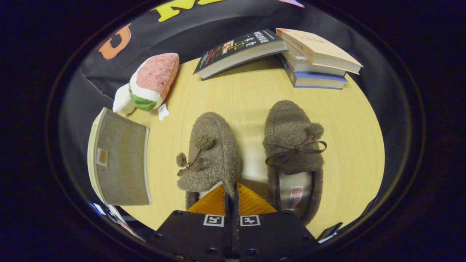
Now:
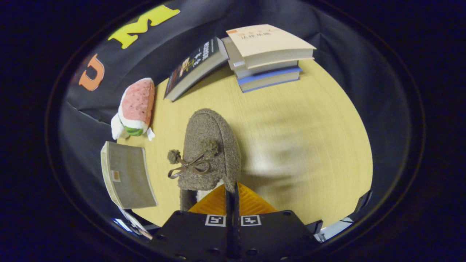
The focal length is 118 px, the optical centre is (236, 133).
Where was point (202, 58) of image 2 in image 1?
[258, 42]
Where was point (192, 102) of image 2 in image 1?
[229, 84]
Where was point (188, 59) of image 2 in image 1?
[231, 41]
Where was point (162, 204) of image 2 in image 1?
[157, 202]
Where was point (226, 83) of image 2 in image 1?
[274, 74]
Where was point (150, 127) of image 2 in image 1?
[165, 103]
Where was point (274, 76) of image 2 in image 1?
[325, 79]
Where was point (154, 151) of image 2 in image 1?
[162, 134]
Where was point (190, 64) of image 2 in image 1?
[238, 45]
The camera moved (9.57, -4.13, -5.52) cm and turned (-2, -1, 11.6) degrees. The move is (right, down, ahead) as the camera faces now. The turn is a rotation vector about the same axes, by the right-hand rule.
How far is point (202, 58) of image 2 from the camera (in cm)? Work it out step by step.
In image 1: (258, 42)
Lens distortion: too large to triangulate
Depth: about 23.8 cm
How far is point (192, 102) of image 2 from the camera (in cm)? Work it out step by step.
In image 1: (229, 84)
Lens distortion: too large to triangulate
Depth: about 33.7 cm
